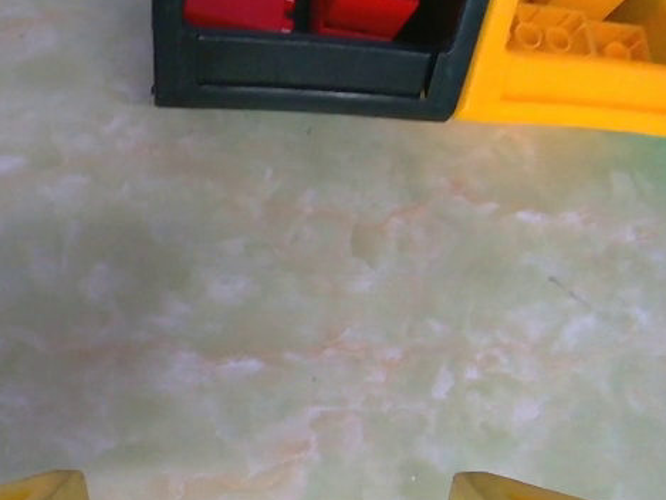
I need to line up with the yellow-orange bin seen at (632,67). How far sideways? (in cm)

15.1 centimeters right

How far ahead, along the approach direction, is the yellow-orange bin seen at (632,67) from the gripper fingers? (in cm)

18.2 centimeters

